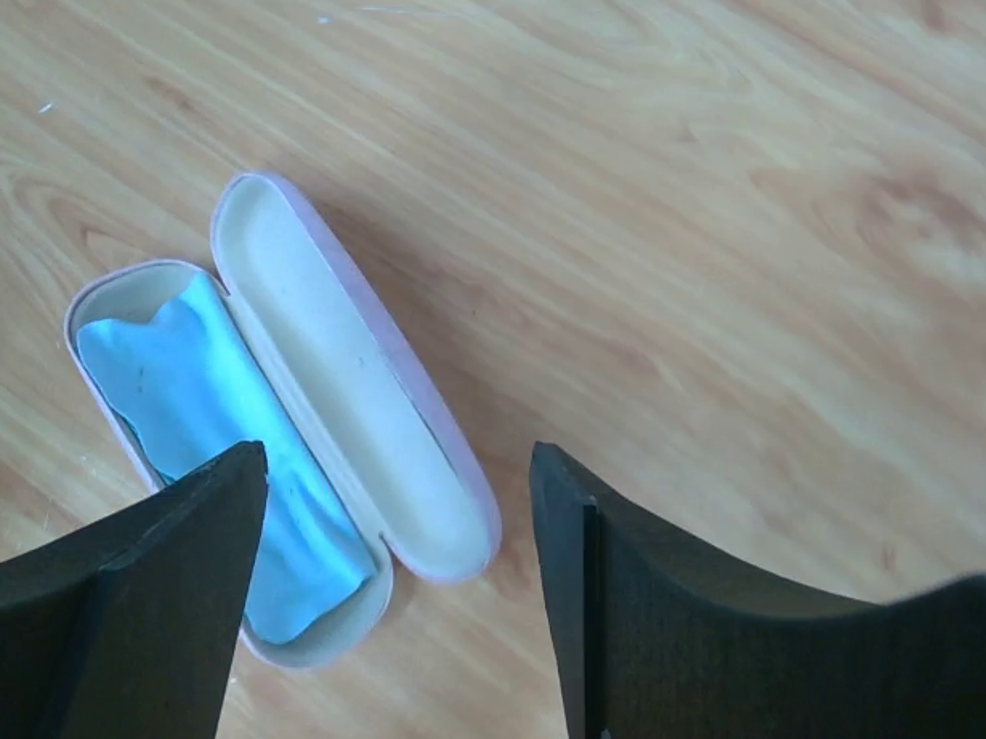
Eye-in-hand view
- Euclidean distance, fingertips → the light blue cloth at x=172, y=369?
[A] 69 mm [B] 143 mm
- [B] 143 mm
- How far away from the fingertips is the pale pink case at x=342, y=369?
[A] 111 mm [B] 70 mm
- [A] 111 mm
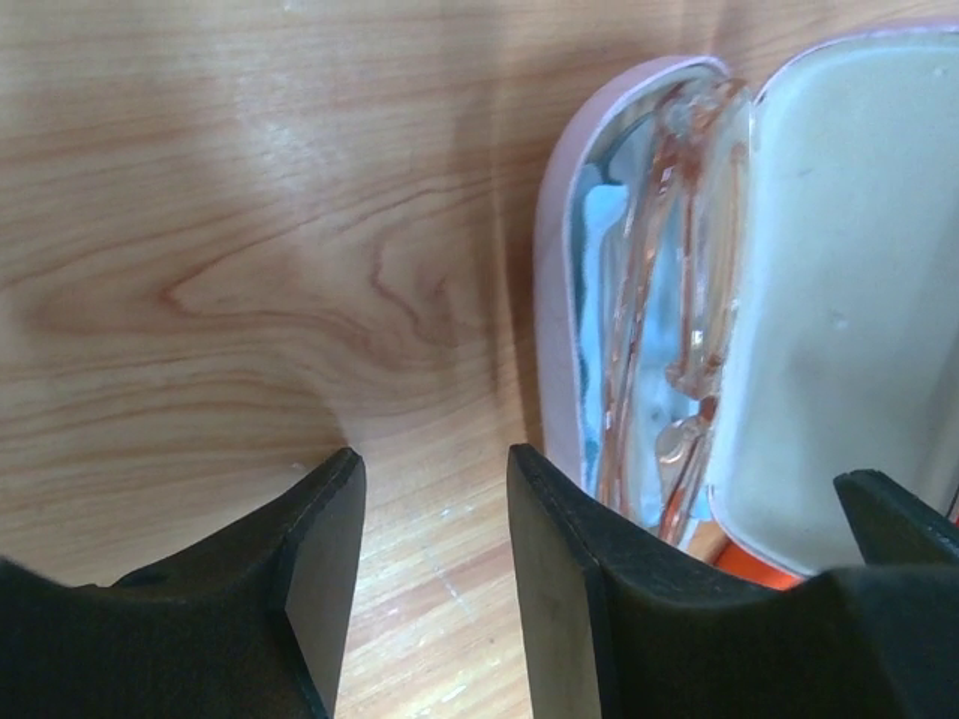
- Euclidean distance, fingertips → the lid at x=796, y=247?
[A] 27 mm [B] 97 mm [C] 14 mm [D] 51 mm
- [B] 97 mm
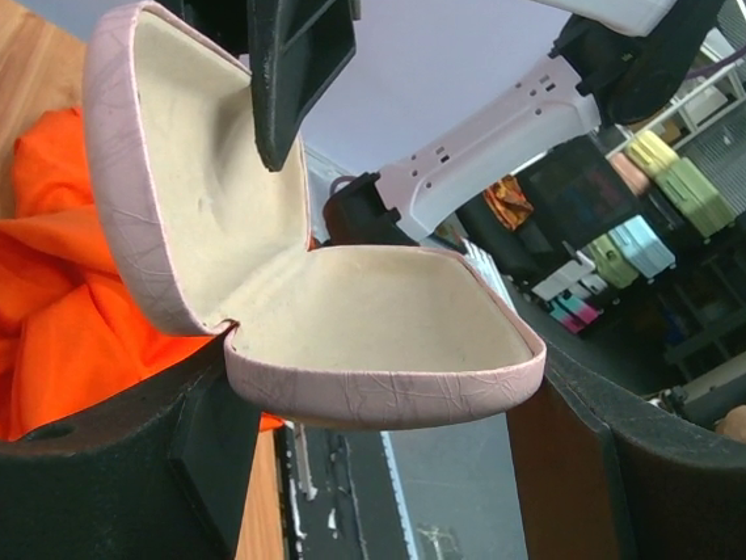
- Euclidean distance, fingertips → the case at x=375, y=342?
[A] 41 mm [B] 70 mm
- [A] 41 mm
